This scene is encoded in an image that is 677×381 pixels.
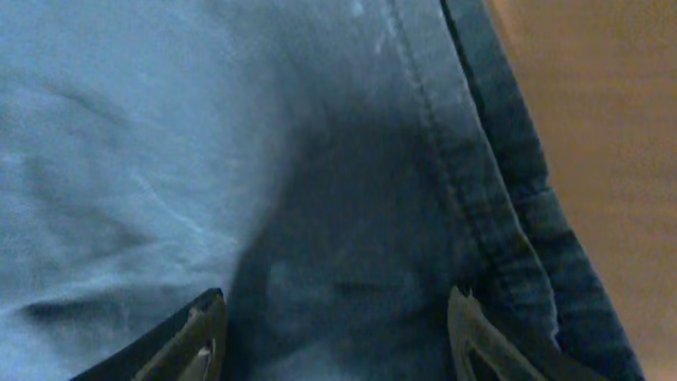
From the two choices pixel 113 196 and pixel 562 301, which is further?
pixel 113 196

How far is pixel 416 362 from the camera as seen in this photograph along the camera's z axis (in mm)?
96

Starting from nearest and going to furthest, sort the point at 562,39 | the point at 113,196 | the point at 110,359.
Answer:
the point at 110,359 → the point at 562,39 → the point at 113,196

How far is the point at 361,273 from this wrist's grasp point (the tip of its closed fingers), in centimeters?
1.4

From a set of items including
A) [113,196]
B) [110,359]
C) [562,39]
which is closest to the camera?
[110,359]

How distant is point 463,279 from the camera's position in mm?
93

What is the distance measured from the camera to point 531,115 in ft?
0.293

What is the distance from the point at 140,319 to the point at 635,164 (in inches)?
5.91

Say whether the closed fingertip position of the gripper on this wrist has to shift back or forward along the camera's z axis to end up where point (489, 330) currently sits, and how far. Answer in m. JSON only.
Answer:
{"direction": "back", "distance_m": 0.024}

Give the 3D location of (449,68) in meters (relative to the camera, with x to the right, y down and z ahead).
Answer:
(0.030, -0.032, 0.091)

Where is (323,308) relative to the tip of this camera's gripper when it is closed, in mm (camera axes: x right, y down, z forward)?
(-3, 0, 5)

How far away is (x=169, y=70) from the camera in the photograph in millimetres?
105

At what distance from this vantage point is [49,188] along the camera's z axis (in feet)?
0.377

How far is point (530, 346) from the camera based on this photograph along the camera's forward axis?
0.065 meters

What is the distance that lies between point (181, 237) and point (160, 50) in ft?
0.192

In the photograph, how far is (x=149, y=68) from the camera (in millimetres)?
106

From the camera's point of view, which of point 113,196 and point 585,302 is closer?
point 585,302

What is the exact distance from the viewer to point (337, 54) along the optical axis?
97 millimetres

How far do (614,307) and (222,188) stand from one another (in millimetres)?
113

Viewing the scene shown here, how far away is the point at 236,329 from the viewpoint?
0.105m

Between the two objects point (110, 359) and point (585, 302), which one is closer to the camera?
point (110, 359)

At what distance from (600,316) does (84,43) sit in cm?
17.1

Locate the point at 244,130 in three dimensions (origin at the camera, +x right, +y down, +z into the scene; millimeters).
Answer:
(-27, -17, 103)

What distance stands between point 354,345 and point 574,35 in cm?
10.1

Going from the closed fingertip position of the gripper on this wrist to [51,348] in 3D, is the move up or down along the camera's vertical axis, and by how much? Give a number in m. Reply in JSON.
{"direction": "down", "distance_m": 0.020}

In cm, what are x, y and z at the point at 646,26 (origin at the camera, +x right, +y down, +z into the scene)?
(7.6, -4.0, 8.3)

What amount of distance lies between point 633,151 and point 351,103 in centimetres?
7.3
